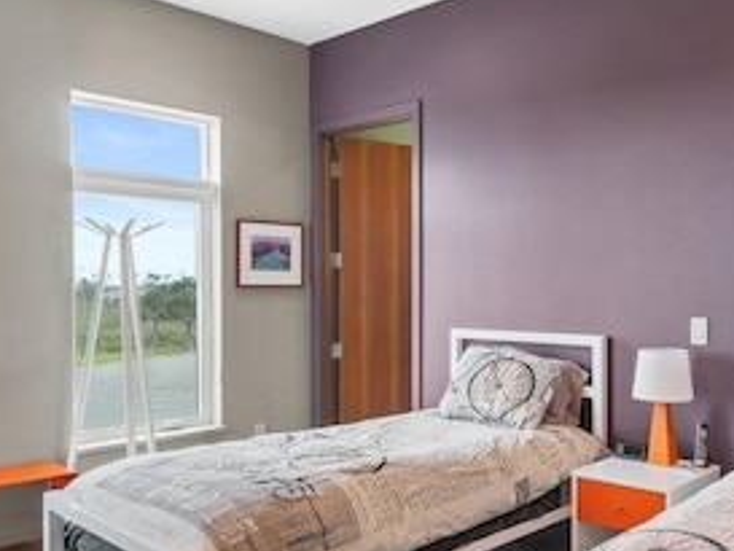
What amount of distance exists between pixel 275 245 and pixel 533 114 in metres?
2.06

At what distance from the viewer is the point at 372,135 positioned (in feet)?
18.3

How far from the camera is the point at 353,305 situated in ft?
17.6

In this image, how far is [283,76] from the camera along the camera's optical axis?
522 centimetres

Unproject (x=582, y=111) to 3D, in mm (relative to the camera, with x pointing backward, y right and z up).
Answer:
(-3636, 1109, 835)

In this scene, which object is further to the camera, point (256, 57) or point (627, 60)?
point (256, 57)

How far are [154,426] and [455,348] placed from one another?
72.8 inches

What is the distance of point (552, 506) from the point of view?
10.4ft

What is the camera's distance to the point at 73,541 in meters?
2.79

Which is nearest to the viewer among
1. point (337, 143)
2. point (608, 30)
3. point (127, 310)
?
point (608, 30)

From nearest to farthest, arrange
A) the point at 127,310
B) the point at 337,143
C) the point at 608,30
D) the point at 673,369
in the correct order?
1. the point at 673,369
2. the point at 608,30
3. the point at 127,310
4. the point at 337,143

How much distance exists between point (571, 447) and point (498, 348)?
0.81 meters

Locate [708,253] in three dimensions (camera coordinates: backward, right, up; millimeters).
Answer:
(-3105, 1541, 98)

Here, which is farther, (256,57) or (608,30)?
(256,57)

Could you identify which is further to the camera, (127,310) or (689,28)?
(127,310)

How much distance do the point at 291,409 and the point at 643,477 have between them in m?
2.81

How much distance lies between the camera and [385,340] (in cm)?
553

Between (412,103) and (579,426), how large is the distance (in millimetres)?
2187

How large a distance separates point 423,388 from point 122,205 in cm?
207

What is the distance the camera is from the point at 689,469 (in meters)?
2.96

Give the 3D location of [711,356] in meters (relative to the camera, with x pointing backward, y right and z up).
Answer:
(-3.09, 1.55, -0.36)

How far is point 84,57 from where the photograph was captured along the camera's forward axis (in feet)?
14.5

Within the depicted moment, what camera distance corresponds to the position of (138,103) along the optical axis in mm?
4612
